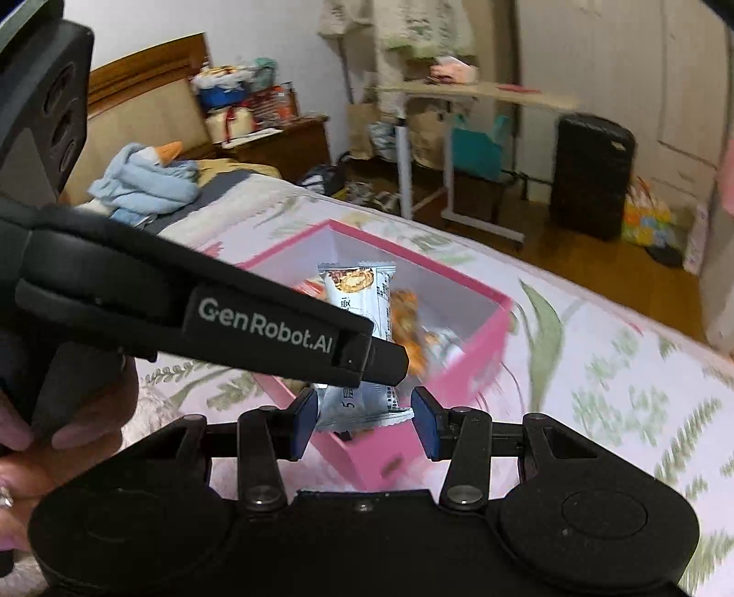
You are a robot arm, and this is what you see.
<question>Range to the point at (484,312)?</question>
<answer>Roughly 13.2in</answer>
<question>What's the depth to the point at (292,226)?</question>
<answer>Roughly 27.3in</answer>
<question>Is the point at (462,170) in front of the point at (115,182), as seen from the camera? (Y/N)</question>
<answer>N</answer>
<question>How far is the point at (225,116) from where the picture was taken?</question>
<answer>Roughly 43.1in</answer>
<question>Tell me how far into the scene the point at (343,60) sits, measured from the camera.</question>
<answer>Roughly 59.4in</answer>
